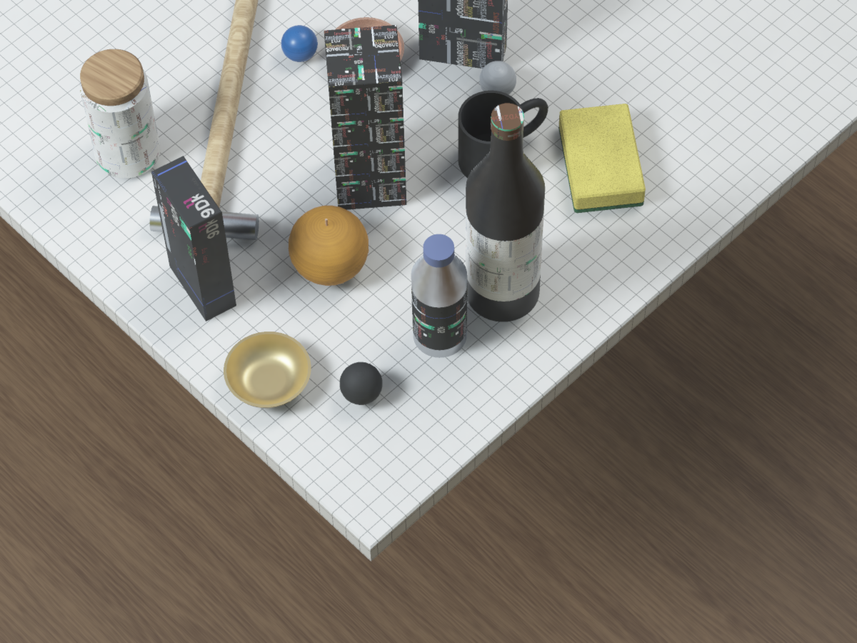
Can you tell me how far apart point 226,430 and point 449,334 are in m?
0.882

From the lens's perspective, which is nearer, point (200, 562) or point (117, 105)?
point (117, 105)

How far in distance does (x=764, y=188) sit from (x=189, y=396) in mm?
1010

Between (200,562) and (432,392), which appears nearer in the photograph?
(432,392)

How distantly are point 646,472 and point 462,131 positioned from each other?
0.838 metres

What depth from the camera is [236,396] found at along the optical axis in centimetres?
234.3

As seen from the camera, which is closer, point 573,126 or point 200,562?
point 573,126

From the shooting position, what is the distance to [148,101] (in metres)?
2.434

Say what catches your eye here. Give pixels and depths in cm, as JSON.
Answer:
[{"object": "box", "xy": [366, 116], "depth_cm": 234.8}]

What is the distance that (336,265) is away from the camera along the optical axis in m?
2.385

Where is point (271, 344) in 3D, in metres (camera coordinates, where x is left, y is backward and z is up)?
(0.158, -2.387, -0.023)

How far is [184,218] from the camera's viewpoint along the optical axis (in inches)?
89.56

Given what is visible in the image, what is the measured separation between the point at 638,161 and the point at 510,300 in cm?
22.3

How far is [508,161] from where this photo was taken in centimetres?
221.0

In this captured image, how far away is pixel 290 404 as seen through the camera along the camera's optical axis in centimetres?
236.7

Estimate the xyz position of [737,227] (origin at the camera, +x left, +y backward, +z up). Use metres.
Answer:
(-0.322, -2.479, 0.098)

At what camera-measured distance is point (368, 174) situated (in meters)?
2.434

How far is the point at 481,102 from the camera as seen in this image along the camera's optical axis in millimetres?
2480
